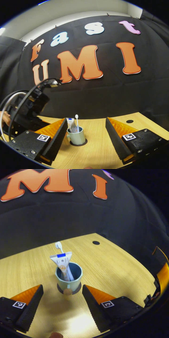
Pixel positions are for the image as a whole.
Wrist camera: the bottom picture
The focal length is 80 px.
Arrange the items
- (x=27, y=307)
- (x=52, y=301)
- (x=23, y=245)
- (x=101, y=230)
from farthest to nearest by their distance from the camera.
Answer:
(x=101, y=230) > (x=23, y=245) > (x=52, y=301) > (x=27, y=307)

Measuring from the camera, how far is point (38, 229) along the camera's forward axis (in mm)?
324

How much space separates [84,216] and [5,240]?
0.505 meters

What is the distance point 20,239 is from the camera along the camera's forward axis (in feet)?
0.958

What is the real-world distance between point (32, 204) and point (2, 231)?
225 mm

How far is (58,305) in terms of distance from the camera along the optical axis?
0.179 meters

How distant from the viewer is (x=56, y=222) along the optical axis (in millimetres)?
357

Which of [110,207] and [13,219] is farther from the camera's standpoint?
[110,207]

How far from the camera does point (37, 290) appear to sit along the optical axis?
0.320 ft

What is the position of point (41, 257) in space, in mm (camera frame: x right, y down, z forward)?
(-220, 24, 339)

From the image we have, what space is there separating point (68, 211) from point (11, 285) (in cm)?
50.9

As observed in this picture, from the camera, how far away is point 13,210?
0.537 feet

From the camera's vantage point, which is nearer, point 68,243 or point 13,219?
point 13,219

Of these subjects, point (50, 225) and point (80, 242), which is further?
point (80, 242)

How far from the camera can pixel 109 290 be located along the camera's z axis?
25.3cm

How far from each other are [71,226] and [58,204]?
18.0cm

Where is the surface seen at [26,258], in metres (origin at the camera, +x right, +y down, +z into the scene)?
(-0.311, 0.028, 0.321)

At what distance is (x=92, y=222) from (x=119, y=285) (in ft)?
1.531

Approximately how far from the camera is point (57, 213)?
321 mm

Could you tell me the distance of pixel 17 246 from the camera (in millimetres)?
305

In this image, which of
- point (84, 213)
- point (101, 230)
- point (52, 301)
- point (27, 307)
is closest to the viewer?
point (27, 307)

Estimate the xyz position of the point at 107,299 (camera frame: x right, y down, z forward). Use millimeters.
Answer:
(43, 76, 91)

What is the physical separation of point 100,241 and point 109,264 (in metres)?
0.220
